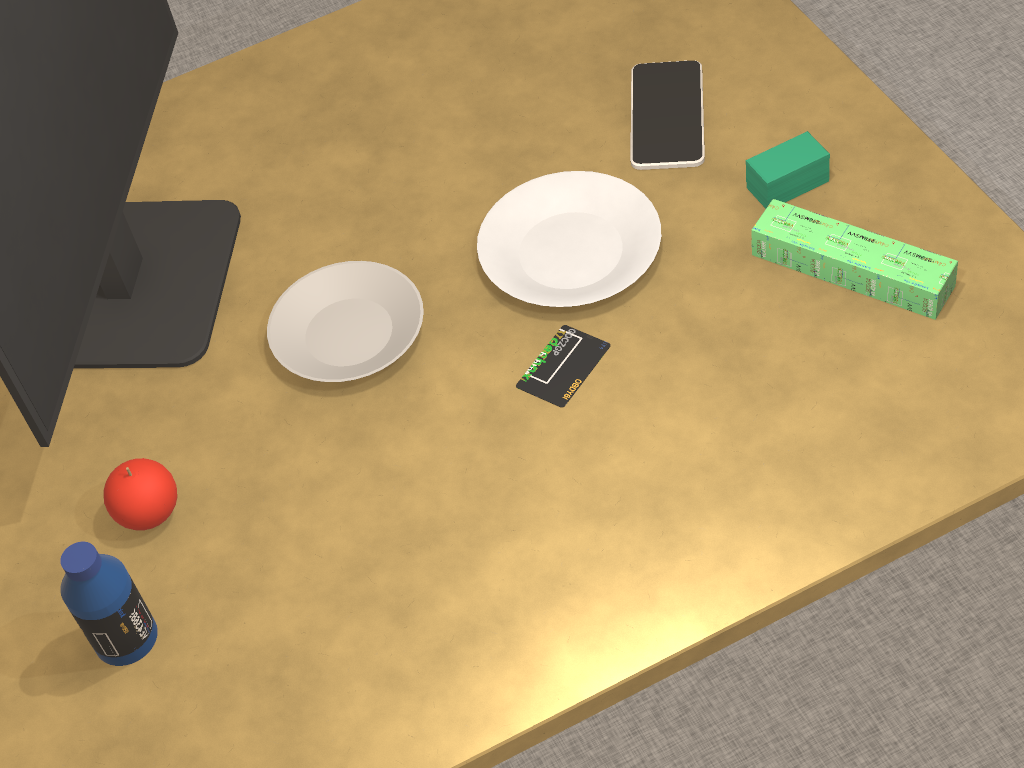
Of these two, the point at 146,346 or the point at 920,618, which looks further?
the point at 920,618

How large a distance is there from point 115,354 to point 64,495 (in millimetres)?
161

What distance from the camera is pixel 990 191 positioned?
8.753 feet

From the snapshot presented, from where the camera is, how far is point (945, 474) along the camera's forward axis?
1.49 m

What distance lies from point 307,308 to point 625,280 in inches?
12.31

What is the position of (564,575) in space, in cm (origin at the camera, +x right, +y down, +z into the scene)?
(4.5, 16.4, 147.9)

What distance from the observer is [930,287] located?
1.58m

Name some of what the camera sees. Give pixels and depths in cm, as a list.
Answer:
- block (788, 170): 168.6 cm
- card (563, 366): 162.1 cm

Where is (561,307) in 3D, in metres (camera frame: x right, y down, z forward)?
(0.048, -0.074, 1.667)

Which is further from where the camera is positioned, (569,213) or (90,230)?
(569,213)

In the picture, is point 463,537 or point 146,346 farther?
point 146,346

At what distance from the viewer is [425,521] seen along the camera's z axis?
1532mm

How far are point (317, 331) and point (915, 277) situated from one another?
1.867ft

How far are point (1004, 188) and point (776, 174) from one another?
3.637 feet

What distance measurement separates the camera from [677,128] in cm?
178.9

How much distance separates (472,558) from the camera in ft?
4.92

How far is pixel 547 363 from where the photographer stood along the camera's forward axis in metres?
1.62

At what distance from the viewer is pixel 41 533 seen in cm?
157.7
